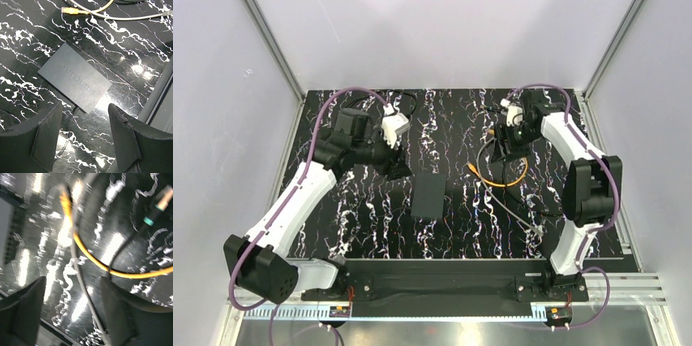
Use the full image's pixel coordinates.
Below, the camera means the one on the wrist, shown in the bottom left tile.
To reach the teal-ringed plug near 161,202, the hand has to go right.
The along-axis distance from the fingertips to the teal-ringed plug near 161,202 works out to 7.9 centimetres.
